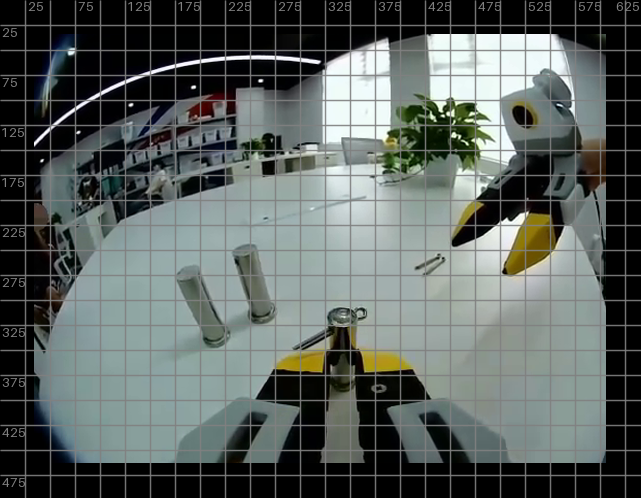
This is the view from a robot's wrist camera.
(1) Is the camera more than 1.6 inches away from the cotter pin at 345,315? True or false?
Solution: true
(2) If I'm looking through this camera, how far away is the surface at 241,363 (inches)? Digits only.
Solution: 5.4
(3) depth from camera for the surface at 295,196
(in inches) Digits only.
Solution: 22.0
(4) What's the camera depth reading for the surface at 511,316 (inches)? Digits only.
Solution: 5.6
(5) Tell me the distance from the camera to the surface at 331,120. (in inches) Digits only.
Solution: 151.0
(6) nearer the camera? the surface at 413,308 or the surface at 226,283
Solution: surface at 413,308
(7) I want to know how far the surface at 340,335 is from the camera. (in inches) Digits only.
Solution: 3.6
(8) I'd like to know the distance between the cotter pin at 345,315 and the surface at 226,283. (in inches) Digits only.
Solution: 6.9
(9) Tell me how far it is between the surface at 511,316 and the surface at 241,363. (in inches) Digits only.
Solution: 9.6
